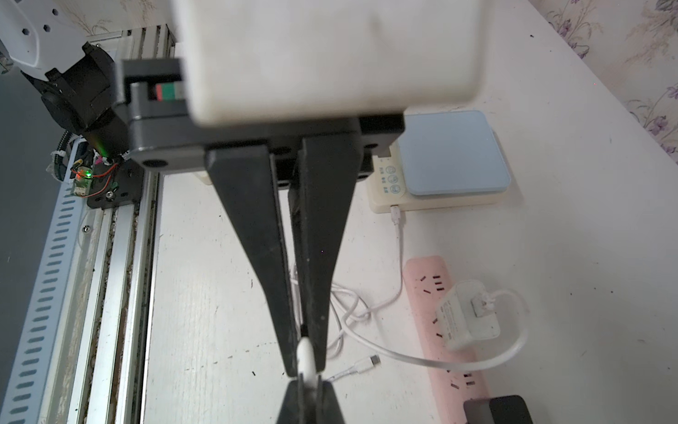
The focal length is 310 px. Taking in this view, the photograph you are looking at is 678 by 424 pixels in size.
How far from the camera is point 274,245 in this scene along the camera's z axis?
9.9 centimetres

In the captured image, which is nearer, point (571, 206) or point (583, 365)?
point (583, 365)

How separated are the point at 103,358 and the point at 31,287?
0.137 meters

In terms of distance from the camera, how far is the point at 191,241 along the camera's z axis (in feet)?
1.247

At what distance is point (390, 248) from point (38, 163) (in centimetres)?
53.3

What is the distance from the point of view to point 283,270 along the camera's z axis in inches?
3.98

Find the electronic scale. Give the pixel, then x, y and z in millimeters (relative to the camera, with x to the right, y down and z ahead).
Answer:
[451, 154], at (142, -68, 421)

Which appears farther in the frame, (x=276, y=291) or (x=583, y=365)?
(x=583, y=365)

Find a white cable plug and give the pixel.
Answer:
[304, 354]

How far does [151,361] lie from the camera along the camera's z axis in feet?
1.016

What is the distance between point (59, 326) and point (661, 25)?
87.2 cm

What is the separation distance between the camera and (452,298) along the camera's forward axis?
282 millimetres

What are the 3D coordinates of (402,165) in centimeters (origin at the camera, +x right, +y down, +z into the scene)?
(8.0, -5.5, 41.2)

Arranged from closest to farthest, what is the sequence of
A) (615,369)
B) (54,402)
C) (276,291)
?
(276,291) < (54,402) < (615,369)

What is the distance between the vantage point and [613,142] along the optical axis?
1.598ft

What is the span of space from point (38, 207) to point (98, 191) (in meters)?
0.093

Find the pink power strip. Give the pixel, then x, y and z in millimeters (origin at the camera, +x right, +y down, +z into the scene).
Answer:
[426,283], at (91, 72, 338)

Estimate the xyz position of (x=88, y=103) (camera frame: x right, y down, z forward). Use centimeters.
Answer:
(-30.9, -12.5, 35.5)

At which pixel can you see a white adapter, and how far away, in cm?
[467,317], 26.4 cm

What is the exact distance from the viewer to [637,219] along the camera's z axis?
423 mm

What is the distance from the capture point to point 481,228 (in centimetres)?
40.6
